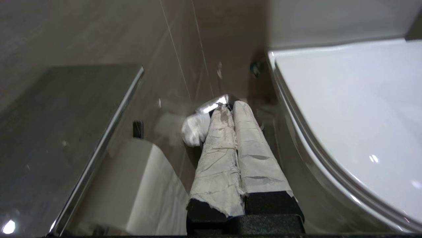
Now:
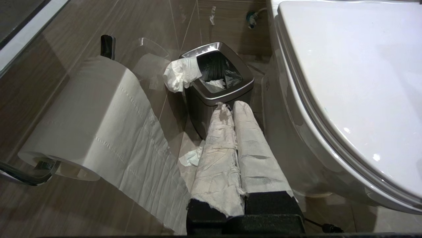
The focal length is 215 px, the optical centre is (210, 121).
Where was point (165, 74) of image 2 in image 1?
[182, 130]
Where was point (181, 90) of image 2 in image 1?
[198, 144]
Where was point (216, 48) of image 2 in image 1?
[225, 100]
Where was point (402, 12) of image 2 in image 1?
[387, 52]
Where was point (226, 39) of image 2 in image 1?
[235, 88]
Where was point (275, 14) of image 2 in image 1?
[273, 68]
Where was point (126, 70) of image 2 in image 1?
[153, 146]
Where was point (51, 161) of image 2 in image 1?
[102, 229]
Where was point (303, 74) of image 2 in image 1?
[305, 120]
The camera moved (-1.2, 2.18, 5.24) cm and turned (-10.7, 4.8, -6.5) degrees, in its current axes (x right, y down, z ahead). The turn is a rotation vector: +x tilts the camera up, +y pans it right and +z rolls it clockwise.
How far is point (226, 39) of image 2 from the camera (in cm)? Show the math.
Match in image 1: (235, 88)
Lens distortion: small
Corrected for the turn = (235, 88) rotated by (10.7, -4.8, 6.5) degrees = (224, 48)
Disparity in y = 48 - 39 = 9 px, too small to triangulate
Estimated depth: about 106.5 cm
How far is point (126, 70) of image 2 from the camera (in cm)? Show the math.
Match in image 1: (153, 146)
Lens distortion: small
Corrected for the turn = (153, 146) rotated by (10.7, -4.8, 6.5) degrees = (133, 98)
Disparity in y = 98 - 70 = 28 px
Pixels from centre = 98 - 121 = -23 px
Depth = (focal length * move down - pixels from centre * move ahead) / disparity = (215 * 2.18 - (-23) * 5.24) / 28 = (468.7 - (-120.52)) / 28 = 589.22 / 28 = 21.0 cm
